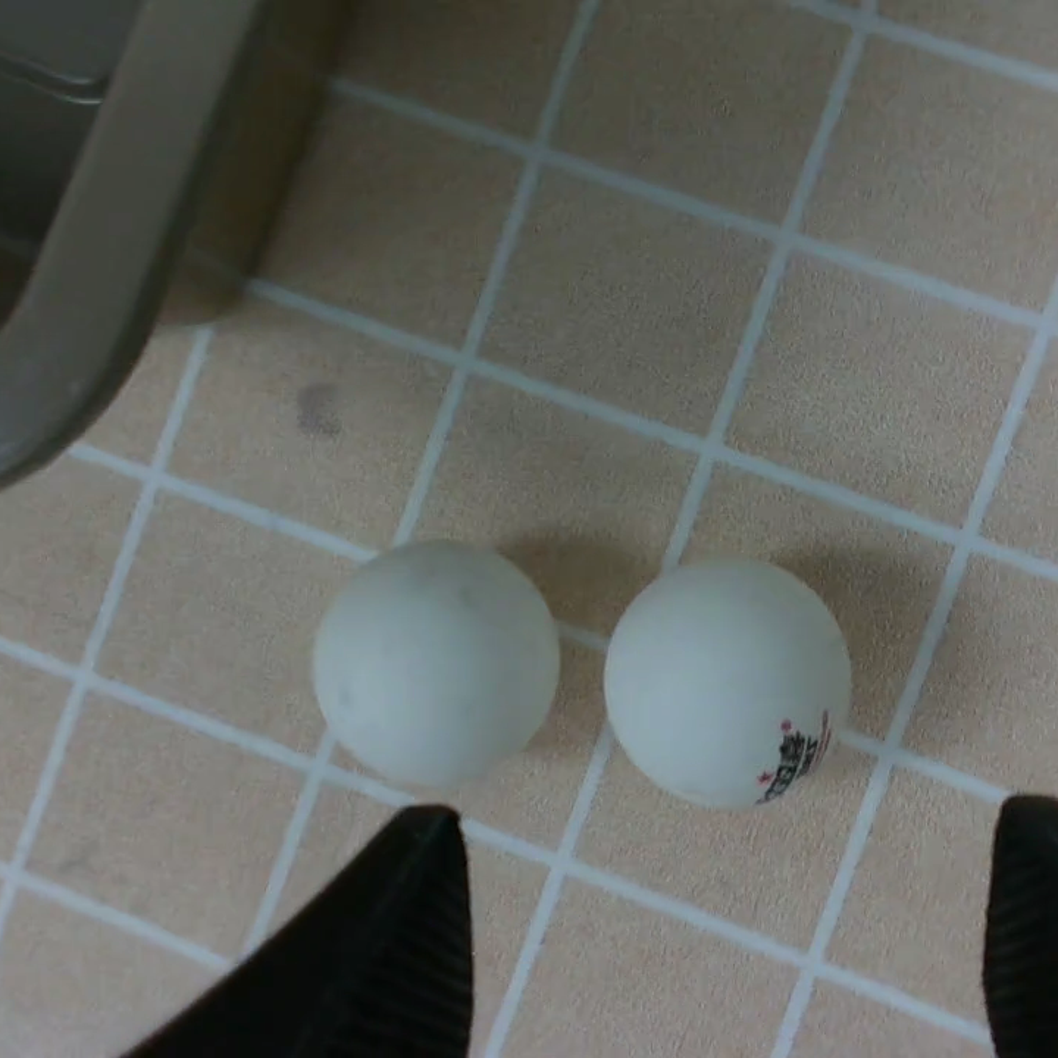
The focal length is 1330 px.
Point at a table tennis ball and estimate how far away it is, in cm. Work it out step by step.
Position in the image: (725, 666)
Edge pixels: (639, 768), (813, 593)
Size in pixels = √((813 - 639)² + (768 - 593)²) = 247 px
Physical size ≈ 3.8 cm
Depth = focal length × physical size / size in pixels = 1330 × 3.8 / 247 = 20.5 cm
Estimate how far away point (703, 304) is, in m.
0.24
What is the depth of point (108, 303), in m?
0.15
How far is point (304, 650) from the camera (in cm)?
24.4
